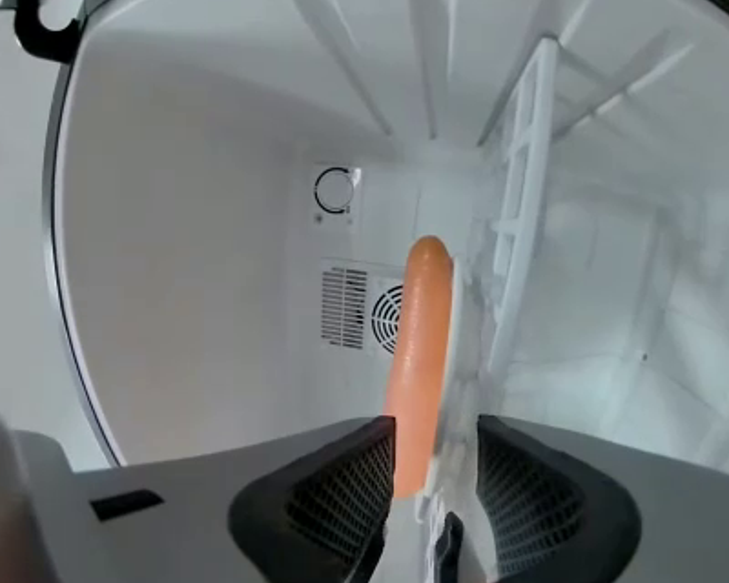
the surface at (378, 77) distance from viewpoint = 0.121 metres.
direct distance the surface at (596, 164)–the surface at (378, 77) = 0.185 metres.
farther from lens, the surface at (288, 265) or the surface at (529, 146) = The surface at (288, 265).
